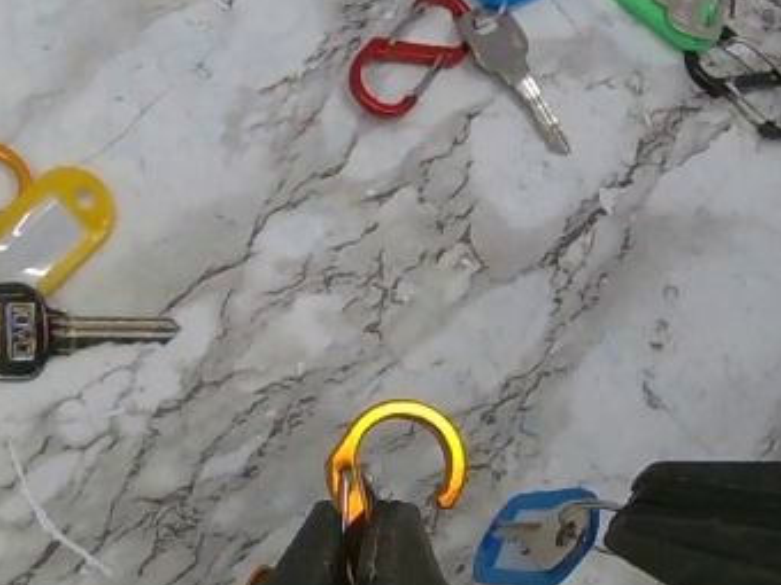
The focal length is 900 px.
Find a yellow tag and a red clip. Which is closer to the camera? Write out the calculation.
Yellow tag: at (58, 221), depth ≈ 23.3 cm
Red clip: at (384, 49), depth ≈ 26.7 cm
Comparison: 23.3 < 26.7
Closer to the camera: yellow tag
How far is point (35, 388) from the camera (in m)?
0.231
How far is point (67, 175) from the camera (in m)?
0.232
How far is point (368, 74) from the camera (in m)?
0.270
